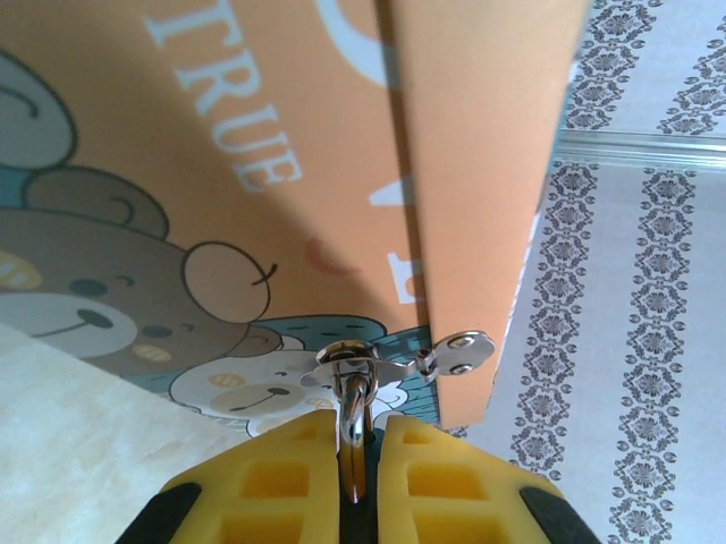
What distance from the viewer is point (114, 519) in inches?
6.24

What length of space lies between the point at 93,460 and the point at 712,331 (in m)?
0.745

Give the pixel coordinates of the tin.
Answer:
[227,170]

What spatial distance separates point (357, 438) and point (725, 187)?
819 millimetres

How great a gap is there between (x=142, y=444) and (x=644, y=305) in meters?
0.691

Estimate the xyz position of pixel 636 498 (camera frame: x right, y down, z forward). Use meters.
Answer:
(0.370, 0.293, 0.580)

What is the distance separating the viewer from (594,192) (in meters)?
0.705

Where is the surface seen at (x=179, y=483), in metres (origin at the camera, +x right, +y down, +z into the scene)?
(-0.025, 0.030, 0.064)

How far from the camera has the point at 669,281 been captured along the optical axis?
25.28 inches

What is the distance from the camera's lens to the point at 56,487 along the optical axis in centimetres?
13.4

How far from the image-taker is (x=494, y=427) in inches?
25.48

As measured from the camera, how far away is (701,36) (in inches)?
20.05

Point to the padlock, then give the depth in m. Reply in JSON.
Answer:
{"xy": [354, 400], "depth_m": 0.071}

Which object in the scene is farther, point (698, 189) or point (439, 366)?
point (698, 189)

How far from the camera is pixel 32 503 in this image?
0.418 ft

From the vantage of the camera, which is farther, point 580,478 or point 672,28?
point 580,478

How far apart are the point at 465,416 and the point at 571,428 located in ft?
1.925

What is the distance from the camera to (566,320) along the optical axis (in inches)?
26.16

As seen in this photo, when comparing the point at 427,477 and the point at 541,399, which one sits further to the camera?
the point at 541,399
